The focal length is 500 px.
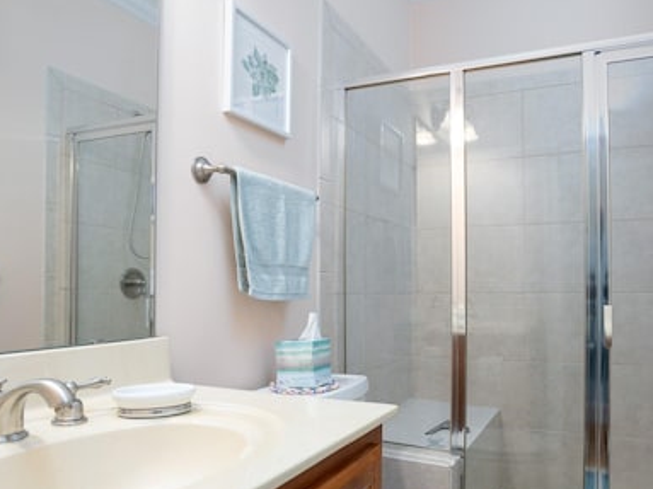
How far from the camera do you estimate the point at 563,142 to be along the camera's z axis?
1.89 metres

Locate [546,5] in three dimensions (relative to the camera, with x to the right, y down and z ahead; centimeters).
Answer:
(112, -120, 252)

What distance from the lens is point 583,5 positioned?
2.45 meters

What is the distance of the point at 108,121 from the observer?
1.12 metres

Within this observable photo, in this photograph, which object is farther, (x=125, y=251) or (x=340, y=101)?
(x=340, y=101)

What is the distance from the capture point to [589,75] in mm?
1726

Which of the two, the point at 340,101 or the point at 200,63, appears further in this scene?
the point at 340,101

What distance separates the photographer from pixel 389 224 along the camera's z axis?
2128mm

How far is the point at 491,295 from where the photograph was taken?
1938mm

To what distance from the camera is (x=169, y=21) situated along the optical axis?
4.15 ft

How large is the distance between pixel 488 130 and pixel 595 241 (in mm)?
610

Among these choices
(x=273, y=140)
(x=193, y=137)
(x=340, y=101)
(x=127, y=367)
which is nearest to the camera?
(x=127, y=367)

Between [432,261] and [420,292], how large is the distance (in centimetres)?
14

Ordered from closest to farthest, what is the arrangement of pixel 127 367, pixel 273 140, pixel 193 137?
pixel 127 367
pixel 193 137
pixel 273 140

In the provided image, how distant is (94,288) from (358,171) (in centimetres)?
127

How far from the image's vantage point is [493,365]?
6.42ft

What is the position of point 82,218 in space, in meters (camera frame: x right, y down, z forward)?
(-0.49, -0.05, 1.05)

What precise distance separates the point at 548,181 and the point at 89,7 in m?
1.63

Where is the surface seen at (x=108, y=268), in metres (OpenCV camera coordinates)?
(-0.46, 0.05, 1.10)

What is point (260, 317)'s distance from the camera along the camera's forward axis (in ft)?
5.04

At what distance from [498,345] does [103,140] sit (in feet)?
5.19

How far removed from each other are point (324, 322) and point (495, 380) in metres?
0.74

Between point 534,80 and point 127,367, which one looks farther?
point 534,80
